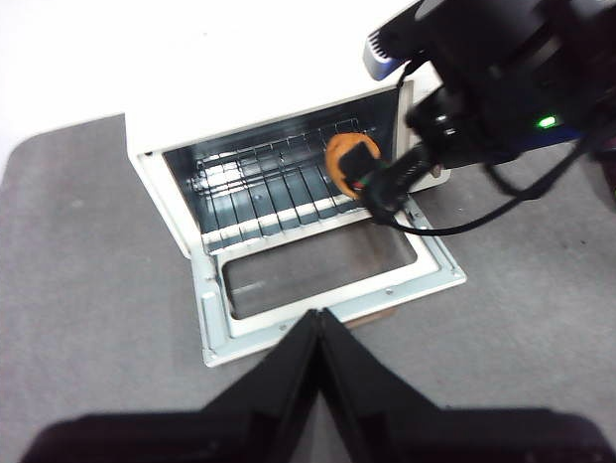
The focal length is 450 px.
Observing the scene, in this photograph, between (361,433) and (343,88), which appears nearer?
(361,433)

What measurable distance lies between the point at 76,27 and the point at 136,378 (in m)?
0.552

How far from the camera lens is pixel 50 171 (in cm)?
75.3

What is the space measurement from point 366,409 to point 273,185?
0.549 meters

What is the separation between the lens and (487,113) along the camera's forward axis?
0.905 feet

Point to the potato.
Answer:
(335,154)

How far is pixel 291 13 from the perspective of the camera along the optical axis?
0.573m

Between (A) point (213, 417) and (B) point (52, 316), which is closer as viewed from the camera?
(A) point (213, 417)

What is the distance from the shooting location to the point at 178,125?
44.8 centimetres

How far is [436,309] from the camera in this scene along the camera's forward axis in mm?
515

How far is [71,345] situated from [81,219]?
0.210m

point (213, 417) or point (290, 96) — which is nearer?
point (213, 417)

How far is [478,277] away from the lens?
1.752 feet

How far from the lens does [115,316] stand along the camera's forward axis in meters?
0.559

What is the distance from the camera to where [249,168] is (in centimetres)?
64.0

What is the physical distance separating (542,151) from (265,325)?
1.564 feet

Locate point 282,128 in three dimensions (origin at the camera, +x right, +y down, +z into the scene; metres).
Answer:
(-0.038, -0.153, 0.671)

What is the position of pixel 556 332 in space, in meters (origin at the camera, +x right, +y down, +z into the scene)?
(0.267, 0.108, 0.480)
